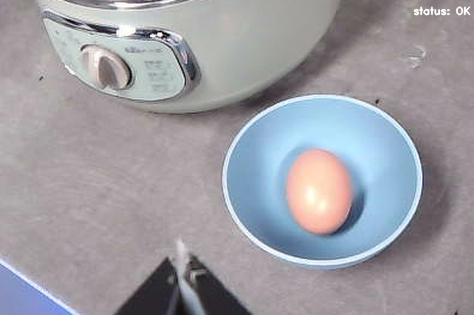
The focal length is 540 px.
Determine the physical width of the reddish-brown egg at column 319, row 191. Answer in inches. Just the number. 1.6
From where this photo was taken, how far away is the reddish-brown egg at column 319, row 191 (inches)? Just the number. 13.8
